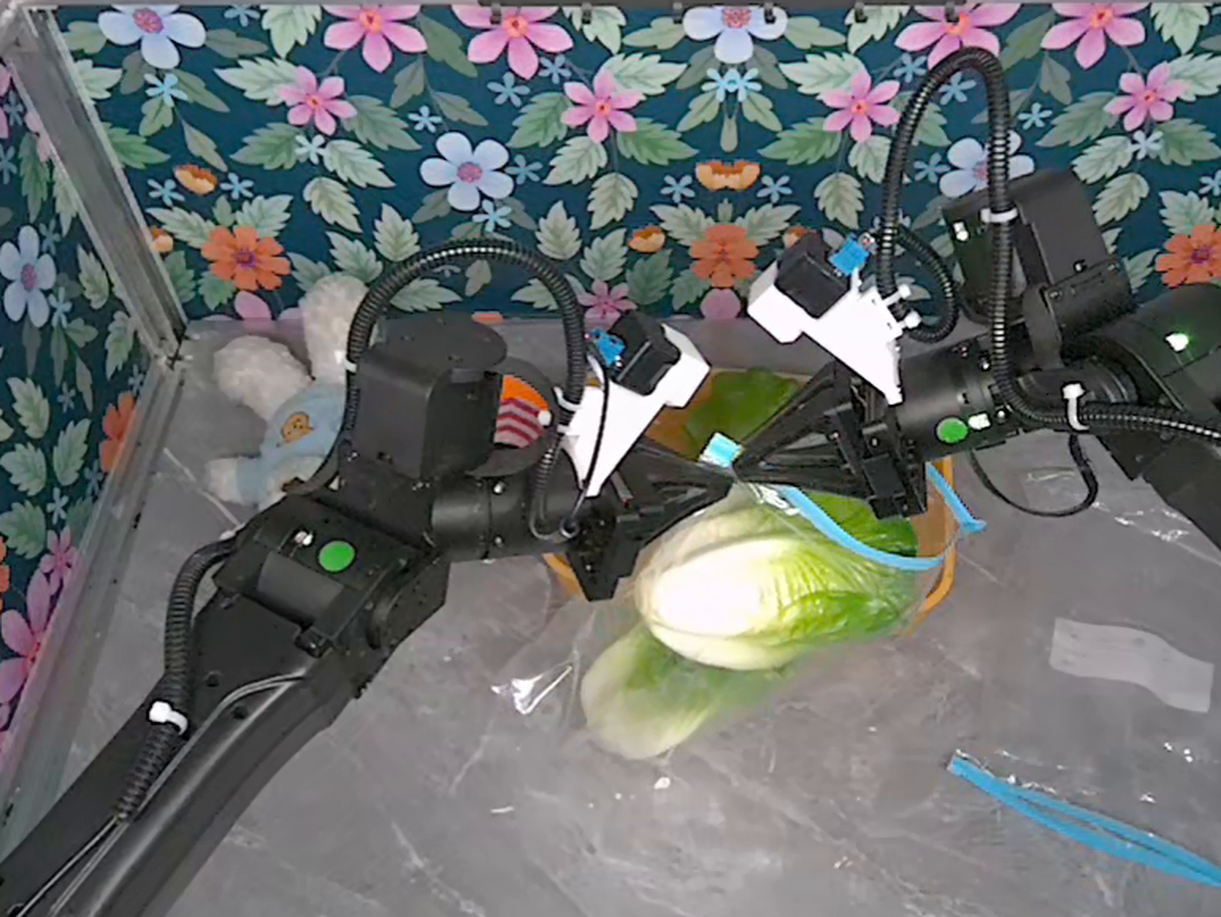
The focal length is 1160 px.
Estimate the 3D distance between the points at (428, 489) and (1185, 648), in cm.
72.7
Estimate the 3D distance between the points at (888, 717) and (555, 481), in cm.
47.5
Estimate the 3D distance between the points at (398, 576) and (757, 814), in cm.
48.9
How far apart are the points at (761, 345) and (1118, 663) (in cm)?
56.3
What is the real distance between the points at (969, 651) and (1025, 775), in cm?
12.3
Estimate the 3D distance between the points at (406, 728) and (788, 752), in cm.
31.1
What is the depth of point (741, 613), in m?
0.726
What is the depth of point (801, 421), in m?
0.620
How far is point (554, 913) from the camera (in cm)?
86.1
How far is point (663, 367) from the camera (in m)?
0.583
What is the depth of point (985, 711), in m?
0.948
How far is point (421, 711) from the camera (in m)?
0.957
